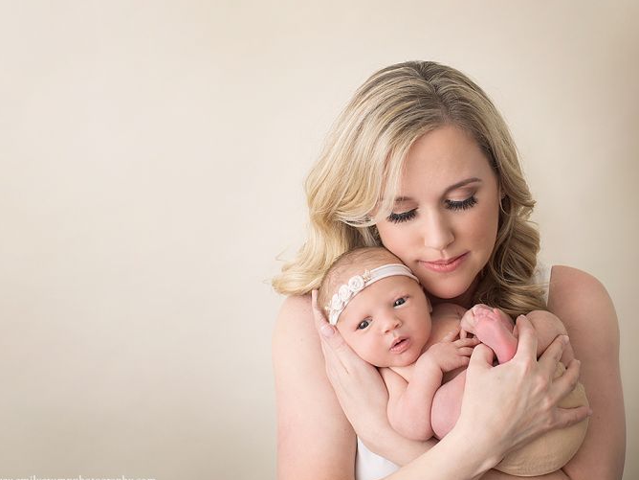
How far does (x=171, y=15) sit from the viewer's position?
11.1 ft

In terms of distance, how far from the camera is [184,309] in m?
3.60

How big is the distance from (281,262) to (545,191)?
1.23 m

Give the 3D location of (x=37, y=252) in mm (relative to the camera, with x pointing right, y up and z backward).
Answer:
(-1305, -58, -3551)

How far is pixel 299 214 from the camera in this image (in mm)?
3508

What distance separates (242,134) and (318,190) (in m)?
0.97

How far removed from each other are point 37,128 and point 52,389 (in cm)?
122

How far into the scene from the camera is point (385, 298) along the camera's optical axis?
2.26m

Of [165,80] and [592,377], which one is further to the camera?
[165,80]

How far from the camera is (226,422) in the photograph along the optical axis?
3697mm

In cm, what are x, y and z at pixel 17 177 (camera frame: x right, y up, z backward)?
(-138, 28, -350)

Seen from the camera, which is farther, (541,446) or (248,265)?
(248,265)

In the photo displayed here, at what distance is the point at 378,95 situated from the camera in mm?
2414

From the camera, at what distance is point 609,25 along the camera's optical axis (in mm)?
3286

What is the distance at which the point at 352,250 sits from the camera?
2.48m

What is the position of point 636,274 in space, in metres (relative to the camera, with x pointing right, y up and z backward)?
(1.43, -0.16, -3.46)

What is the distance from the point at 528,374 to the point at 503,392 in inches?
3.7

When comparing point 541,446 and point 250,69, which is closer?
point 541,446

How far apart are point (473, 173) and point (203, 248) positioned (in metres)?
1.56

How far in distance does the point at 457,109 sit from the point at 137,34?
5.44 ft

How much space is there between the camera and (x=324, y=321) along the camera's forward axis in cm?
240
